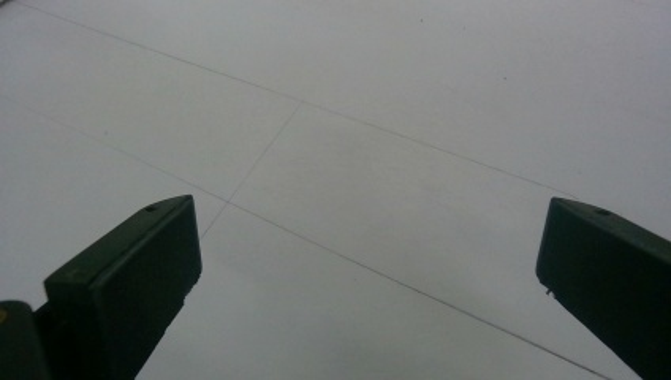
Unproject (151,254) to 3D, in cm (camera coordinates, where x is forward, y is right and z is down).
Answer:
(7.0, -3.7, 1.3)

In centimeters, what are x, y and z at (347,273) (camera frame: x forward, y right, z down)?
(18.8, 0.7, 4.6)

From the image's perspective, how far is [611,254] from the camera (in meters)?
0.071

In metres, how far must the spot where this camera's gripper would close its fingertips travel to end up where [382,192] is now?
0.102

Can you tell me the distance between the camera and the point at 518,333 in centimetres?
17.0

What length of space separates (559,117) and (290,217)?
19.5 cm

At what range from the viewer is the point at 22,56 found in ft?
0.963

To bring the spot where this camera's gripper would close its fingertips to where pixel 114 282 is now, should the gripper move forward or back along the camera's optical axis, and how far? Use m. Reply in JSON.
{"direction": "back", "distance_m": 0.054}

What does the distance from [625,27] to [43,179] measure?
17.81 inches

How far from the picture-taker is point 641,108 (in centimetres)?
23.6

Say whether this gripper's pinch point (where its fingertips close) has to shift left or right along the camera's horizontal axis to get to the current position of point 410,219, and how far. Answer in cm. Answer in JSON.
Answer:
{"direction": "right", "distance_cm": 3.6}

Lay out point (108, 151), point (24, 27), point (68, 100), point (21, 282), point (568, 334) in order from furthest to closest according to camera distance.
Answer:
point (24, 27), point (68, 100), point (108, 151), point (21, 282), point (568, 334)

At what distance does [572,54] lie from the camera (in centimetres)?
26.6

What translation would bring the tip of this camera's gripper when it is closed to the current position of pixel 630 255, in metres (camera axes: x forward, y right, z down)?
(-0.046, 0.049, 0.006)

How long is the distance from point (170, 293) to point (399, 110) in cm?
20.4

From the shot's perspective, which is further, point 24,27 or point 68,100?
point 24,27

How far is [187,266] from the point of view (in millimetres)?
85

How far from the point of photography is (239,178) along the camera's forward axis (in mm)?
222

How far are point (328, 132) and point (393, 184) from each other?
0.194 feet

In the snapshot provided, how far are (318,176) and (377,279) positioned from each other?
74mm

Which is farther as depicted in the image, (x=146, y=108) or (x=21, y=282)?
(x=146, y=108)

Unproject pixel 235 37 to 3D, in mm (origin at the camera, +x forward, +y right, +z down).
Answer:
(295, -86, -131)

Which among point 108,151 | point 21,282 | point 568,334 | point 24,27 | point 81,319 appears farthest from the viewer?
point 24,27

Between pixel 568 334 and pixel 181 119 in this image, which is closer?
pixel 568 334

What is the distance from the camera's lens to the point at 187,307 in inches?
7.16

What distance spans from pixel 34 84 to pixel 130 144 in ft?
0.385

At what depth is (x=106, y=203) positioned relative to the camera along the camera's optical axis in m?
0.216
